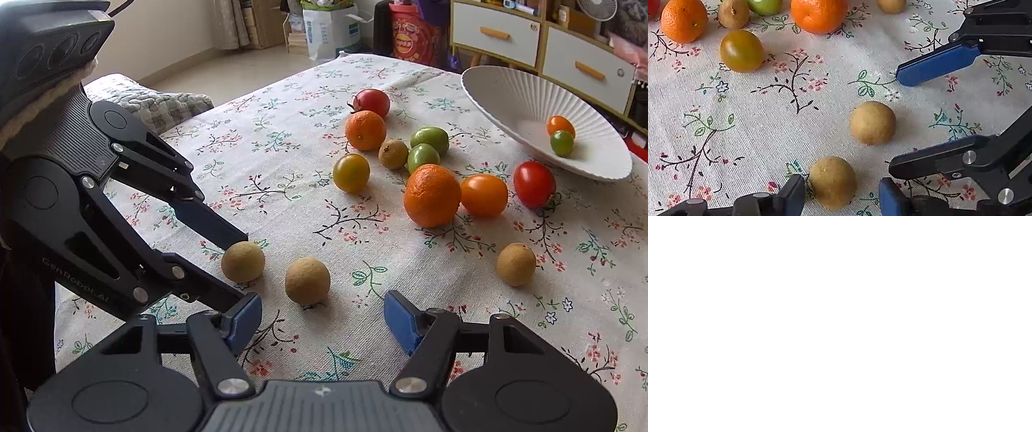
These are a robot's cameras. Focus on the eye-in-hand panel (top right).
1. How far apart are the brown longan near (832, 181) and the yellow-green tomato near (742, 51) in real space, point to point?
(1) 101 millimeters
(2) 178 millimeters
(1) 101 millimeters
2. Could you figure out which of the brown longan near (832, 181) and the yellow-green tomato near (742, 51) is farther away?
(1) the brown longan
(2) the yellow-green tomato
(2) the yellow-green tomato
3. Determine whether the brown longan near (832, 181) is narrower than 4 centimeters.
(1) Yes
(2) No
(1) Yes
